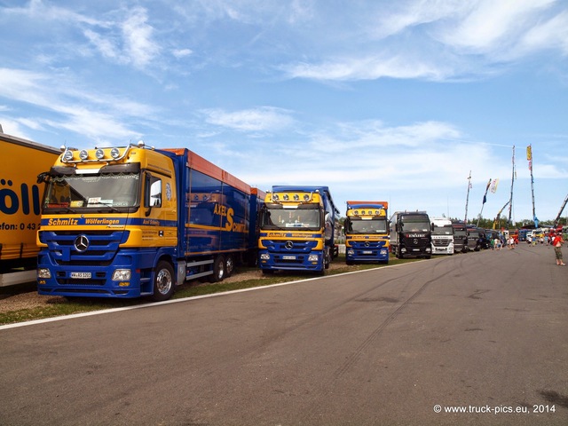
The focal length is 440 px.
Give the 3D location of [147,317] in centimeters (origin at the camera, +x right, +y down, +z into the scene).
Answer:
(-250, 191, 801)

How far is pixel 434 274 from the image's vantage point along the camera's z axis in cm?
1677

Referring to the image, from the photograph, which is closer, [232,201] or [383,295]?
[383,295]

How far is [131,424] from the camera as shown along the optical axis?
359cm

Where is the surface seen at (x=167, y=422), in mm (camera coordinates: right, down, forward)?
(-974, 1744, 3641)

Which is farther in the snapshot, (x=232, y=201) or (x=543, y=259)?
(x=543, y=259)

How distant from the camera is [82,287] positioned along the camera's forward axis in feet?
29.1

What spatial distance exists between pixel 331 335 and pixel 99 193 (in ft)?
18.5

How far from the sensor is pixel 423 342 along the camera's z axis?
20.5 ft

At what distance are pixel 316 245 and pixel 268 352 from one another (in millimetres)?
9912

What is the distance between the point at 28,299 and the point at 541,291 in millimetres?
12784

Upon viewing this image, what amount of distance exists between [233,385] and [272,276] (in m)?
11.9

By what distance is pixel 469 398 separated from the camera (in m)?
4.20

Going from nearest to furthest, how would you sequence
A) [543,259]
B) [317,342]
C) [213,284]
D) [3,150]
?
[317,342]
[3,150]
[213,284]
[543,259]

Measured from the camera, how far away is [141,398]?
4.11m

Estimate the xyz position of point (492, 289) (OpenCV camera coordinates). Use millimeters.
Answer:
(5727, 2112, 12008)

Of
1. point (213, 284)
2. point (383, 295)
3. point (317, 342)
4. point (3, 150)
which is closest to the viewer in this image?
point (317, 342)

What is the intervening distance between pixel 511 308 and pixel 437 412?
6.04 meters

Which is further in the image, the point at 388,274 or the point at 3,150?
the point at 388,274

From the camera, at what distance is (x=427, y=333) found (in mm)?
6785

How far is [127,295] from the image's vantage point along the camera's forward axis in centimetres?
871

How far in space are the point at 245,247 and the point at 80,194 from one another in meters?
9.22

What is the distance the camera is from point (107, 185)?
910 cm
